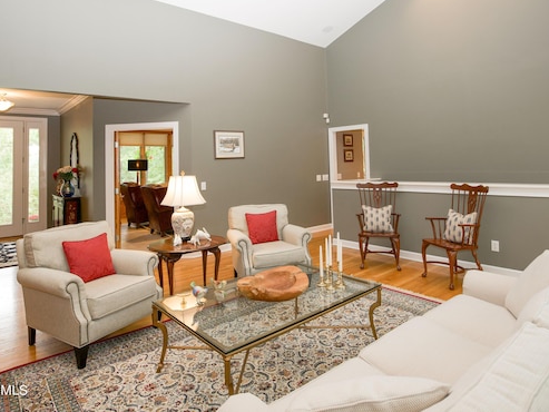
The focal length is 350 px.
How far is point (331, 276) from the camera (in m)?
2.776
